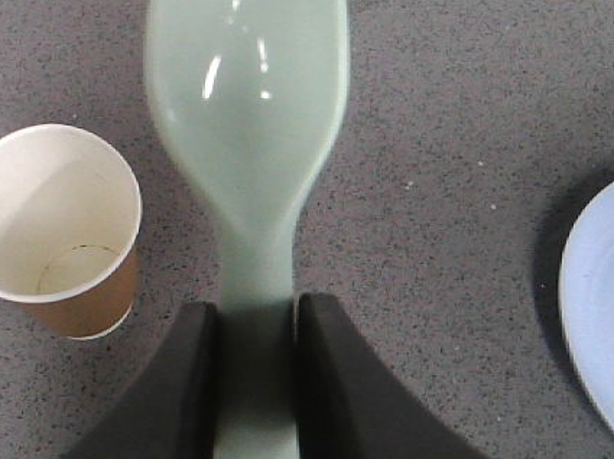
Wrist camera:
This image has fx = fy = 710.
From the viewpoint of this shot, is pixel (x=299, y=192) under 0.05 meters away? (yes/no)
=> no
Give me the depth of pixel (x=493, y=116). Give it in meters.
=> 0.530 meters
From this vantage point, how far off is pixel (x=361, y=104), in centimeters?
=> 52.1 centimeters
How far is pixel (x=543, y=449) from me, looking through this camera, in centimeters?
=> 44.0 centimeters
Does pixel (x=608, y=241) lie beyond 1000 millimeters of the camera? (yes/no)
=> no
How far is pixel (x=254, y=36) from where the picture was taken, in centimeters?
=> 12.0 centimeters
